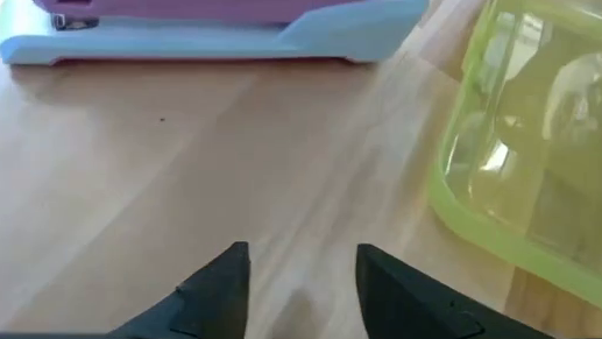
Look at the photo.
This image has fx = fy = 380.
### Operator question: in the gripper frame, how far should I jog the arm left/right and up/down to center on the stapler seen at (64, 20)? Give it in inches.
3.3 in to the left, 2.7 in up

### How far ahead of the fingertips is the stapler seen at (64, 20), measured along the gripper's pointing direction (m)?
approximately 0.047 m

